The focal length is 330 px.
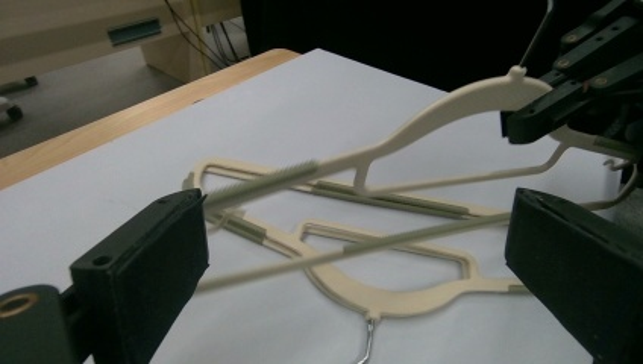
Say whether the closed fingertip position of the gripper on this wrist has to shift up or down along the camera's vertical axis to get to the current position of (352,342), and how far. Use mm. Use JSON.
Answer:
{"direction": "down", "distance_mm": 105}

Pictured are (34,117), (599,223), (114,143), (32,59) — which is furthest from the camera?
(34,117)

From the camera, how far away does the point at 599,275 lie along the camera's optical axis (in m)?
0.065

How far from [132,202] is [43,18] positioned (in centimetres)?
119.9

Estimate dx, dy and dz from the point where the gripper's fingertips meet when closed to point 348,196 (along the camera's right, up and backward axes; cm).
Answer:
(1.7, -0.7, -21.9)

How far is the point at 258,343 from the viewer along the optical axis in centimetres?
22.8

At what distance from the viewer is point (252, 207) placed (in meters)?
0.321

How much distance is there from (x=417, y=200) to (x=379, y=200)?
0.038 m

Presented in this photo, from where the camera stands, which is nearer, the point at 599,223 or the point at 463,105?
the point at 599,223

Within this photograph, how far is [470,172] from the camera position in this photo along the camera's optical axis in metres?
0.370

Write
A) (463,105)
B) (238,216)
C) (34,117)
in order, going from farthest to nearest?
(34,117), (238,216), (463,105)

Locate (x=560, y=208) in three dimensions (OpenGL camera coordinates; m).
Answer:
(0.056, -0.006, -0.077)

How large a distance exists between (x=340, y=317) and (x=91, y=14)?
4.734ft

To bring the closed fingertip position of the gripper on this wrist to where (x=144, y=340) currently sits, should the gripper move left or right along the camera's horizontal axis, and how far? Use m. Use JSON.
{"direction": "left", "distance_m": 0.045}

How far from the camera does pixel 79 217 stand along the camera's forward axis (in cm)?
30.6

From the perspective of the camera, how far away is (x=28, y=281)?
0.842ft

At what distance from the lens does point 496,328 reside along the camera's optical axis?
0.241 meters

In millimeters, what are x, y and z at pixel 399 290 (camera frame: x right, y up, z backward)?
(62, -86, -261)

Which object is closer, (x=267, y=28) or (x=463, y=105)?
(x=463, y=105)

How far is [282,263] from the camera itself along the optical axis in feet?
0.880

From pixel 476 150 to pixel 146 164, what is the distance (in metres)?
0.386

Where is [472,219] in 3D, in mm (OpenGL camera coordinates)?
(141, -35, -308)

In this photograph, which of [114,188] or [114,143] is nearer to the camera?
[114,188]

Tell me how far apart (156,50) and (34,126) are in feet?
2.269

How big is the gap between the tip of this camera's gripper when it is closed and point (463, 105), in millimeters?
102

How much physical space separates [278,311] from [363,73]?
0.425 metres

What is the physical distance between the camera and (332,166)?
18.7 centimetres
